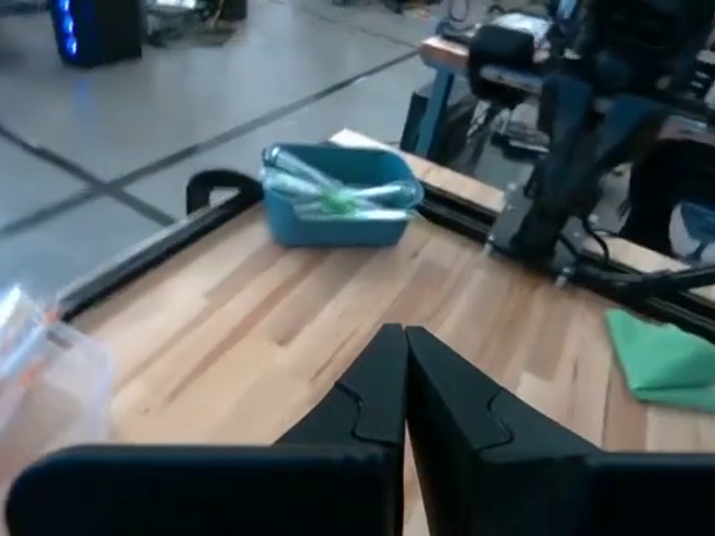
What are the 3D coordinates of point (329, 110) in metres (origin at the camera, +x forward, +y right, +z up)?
(3.333, -0.192, 1.081)

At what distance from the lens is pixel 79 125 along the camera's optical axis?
2595 mm

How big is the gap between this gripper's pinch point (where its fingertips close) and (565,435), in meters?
0.05

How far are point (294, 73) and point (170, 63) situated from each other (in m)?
0.91

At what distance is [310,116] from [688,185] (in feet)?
7.20

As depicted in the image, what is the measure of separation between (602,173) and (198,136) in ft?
8.98

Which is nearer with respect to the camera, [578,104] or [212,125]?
[578,104]

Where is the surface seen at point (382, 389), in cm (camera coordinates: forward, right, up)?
(7.4, 0.4, -1.9)

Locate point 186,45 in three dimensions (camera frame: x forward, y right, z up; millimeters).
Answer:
(3845, -1364, 1776)

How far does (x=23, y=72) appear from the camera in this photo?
2965mm

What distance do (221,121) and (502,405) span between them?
3128mm

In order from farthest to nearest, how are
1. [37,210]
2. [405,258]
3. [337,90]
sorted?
1. [337,90]
2. [37,210]
3. [405,258]

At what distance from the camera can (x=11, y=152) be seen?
2276 mm

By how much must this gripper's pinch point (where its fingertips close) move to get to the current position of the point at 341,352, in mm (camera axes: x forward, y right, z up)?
(393, -27, -68)

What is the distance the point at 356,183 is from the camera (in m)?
0.71

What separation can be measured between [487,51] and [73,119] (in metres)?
2.91

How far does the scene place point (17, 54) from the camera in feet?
10.34

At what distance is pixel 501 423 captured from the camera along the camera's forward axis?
0.06m

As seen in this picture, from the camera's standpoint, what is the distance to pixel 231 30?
435.1 cm

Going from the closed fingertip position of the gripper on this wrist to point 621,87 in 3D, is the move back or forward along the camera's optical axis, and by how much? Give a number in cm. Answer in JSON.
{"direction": "forward", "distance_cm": 18.7}

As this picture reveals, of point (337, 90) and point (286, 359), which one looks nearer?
point (286, 359)

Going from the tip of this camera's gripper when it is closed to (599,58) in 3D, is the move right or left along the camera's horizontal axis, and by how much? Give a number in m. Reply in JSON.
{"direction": "right", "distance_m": 0.139}

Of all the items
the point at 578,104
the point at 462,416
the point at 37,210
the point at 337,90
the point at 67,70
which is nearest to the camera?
the point at 462,416

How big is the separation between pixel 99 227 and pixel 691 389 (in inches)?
80.97

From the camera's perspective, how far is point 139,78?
321.1 centimetres

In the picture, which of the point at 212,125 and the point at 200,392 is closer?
the point at 200,392

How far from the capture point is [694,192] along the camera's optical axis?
1842mm
